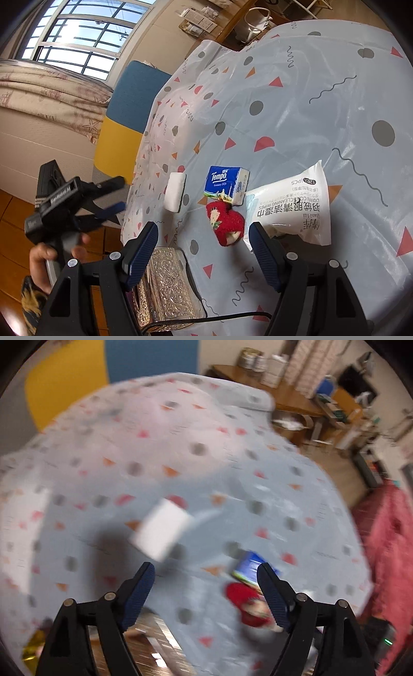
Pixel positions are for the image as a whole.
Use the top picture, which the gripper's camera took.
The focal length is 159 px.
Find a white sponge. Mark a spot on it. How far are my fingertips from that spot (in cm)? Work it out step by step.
Where the fingertips would meet: pixel (204, 224), depth ≈ 12.9 cm
White sponge: pixel (176, 192), depth ≈ 41.1 cm
Forward = object depth - fingertip depth = 41.1 - 12.9 = 28.2 cm
Right of the fingertips ≈ -7.1 cm
Down from the fingertips ≈ -0.6 cm
Distance = √(forward² + right² + down²) = √(28.2² + (-7.1)² + (-0.6)²) = 29.1 cm
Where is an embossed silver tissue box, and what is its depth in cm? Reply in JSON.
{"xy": [167, 287], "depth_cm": 22.8}
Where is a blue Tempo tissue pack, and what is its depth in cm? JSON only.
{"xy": [227, 185], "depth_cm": 23.4}
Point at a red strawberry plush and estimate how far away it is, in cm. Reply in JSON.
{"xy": [225, 223], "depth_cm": 20.2}
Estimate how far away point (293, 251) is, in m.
0.14
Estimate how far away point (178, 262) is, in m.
0.29
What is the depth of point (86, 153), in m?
1.07
